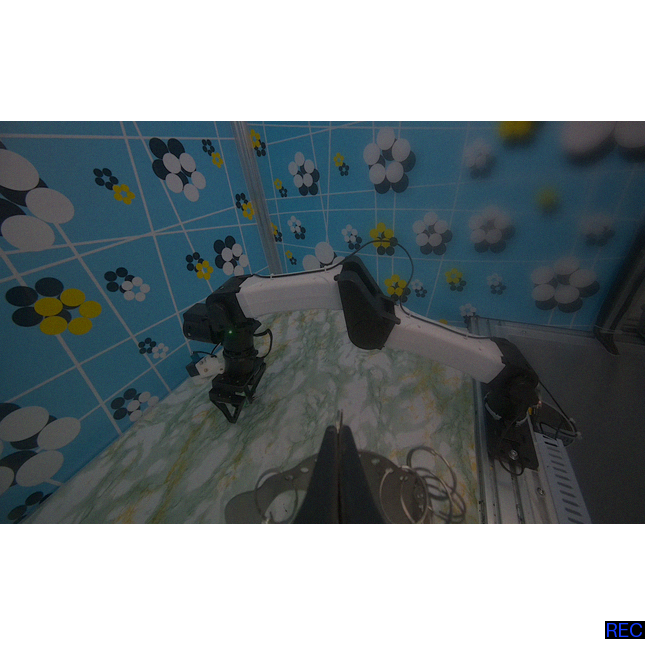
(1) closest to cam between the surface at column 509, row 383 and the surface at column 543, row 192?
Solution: Closer: the surface at column 509, row 383
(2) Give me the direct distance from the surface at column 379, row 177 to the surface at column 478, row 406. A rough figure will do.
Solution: About 0.59 m apart.
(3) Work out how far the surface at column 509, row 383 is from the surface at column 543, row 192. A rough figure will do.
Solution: Estimated: 0.43 m.
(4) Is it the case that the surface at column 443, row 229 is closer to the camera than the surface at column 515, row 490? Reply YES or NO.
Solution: NO.
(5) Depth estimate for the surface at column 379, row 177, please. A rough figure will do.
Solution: Estimated at 0.63 m.
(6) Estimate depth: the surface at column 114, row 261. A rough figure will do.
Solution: It's roughly 0.48 m from the lens.
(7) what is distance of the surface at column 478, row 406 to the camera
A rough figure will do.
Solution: The camera is 0.47 m from the surface at column 478, row 406.
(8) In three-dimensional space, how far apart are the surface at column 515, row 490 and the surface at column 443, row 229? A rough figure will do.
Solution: About 0.55 m, straight-line.
